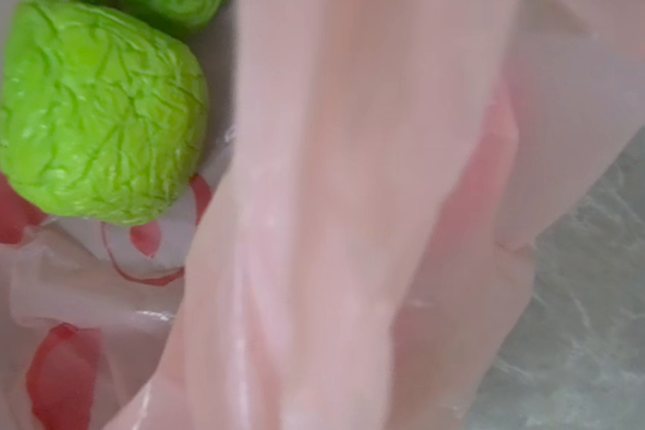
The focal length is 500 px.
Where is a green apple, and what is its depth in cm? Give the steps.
Position in the image: (103, 84)
Opposite edges: (0, 98), (204, 130)
Apparent size = √((204 − 0)² + (130 − 98)²) = 206 px
True size ≈ 5.9 cm
Depth = focal length × true size ÷ apparent size = 500 × 5.9 ÷ 206 = 14.3 cm
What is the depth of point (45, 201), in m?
0.148
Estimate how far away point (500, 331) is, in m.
0.173
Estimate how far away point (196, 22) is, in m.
0.161
